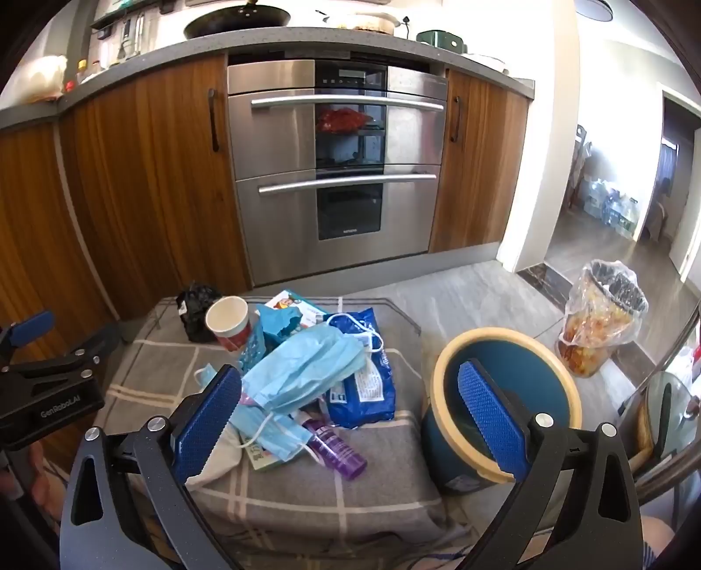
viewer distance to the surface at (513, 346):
40.1 centimetres
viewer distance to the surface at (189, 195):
53.3 centimetres
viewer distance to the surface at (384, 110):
58.5 centimetres
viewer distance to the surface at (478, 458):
23.7 centimetres
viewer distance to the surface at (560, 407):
30.8 centimetres
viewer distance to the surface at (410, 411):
34.3 centimetres
